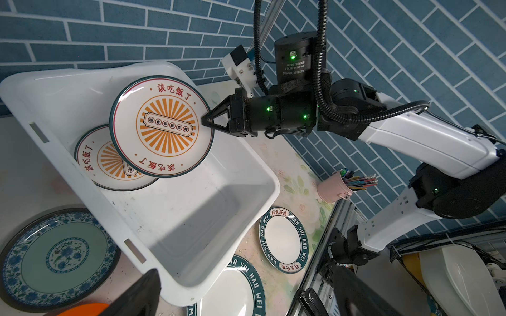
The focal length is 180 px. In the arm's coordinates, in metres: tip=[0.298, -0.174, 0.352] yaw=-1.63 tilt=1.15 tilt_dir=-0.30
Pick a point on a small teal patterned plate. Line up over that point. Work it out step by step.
Small teal patterned plate: at (60, 257)
Going straight down, the gripper lands at: (175, 296)
Error right in the image ≈ -0.178 m
Error up in the image ≈ 0.059 m
Image right, in the arm's axes = (cos(yaw), sin(yaw)) = (cos(-1.63), sin(-1.63)) = (-0.059, -0.998)
Image up, in the arm's axes = (-sin(yaw), cos(yaw)) = (0.998, -0.059)
Move = error right × image right + error up × image up = -0.178 × (-0.059, -0.998) + 0.059 × (0.998, -0.059) = (0.069, 0.174) m
New position = tip + move = (0.298, -0.174) + (0.069, 0.174) = (0.367, 0.000) m
Length of the move = √(0.069² + 0.174²) = 0.187 m
Lined up before moving (within 0.02 m)? 0.187 ≥ 0.02, so no
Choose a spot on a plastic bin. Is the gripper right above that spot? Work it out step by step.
Plastic bin: at (178, 224)
Going straight down, the gripper lands at: (175, 296)
Error right in the image ≈ 0.001 m
Error up in the image ≈ 0.139 m
Image right, in the arm's axes = (cos(yaw), sin(yaw)) = (cos(-1.63), sin(-1.63)) = (-0.059, -0.998)
Image up, in the arm's axes = (-sin(yaw), cos(yaw)) = (0.998, -0.059)
Move = error right × image right + error up × image up = 0.001 × (-0.059, -0.998) + 0.139 × (0.998, -0.059) = (0.139, -0.009) m
New position = tip + move = (0.298, -0.174) + (0.139, -0.009) = (0.437, -0.183) m
Length of the move = √(0.139² + (-0.009)²) = 0.139 m
Lined up (within 0.02 m)? 0.139 ≥ 0.02, so no
